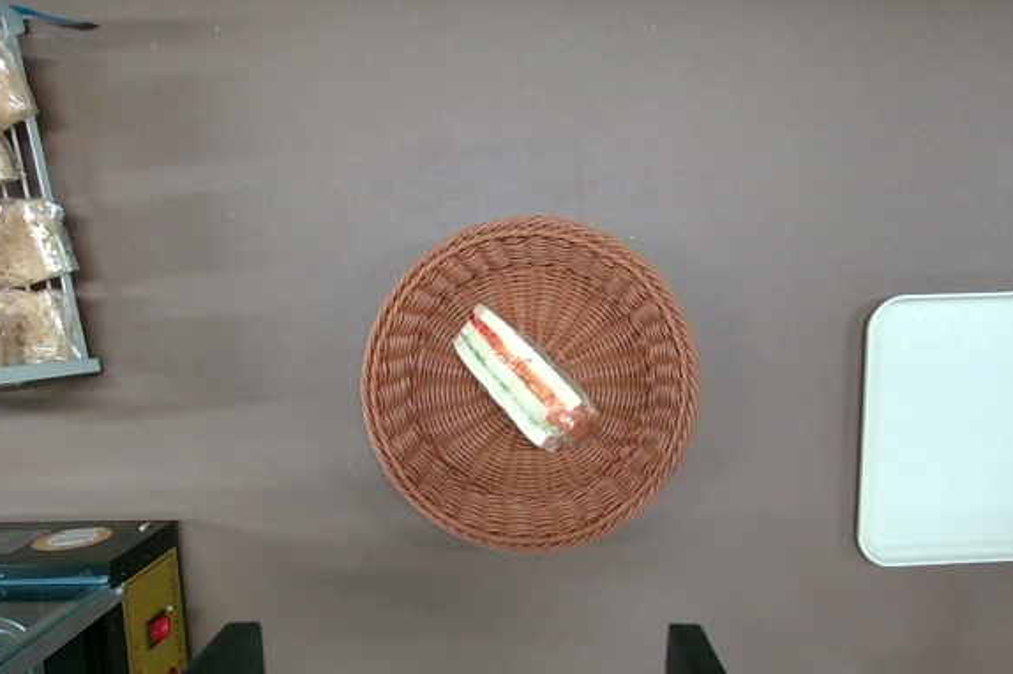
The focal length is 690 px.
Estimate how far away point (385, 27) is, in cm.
57.2
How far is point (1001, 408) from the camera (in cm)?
63.1
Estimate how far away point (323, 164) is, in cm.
58.8
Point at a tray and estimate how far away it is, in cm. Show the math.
Pixel: (969, 477)
Edge pixels: (969, 295), (969, 561)
Size in pixels = 561 - 295 = 266 px
Physical size ≈ 25.3 cm
Distance = focal length × physical size / size in pixels = 690 × 25.3 / 266 = 65.6 cm
